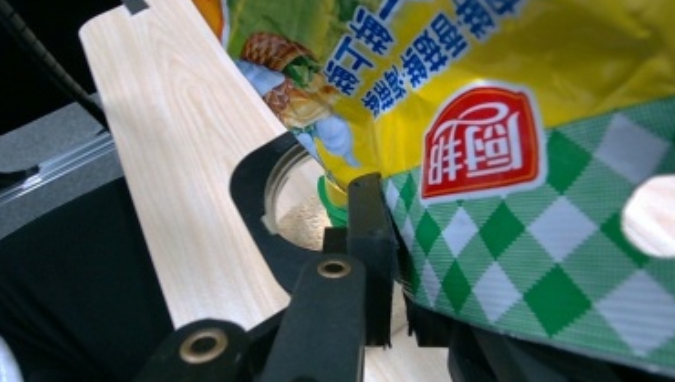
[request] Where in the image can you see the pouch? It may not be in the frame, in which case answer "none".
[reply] (553, 264)
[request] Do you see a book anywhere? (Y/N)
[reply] N
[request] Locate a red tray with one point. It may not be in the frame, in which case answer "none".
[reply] none
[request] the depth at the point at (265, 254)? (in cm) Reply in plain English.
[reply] I'd estimate 12.2 cm.
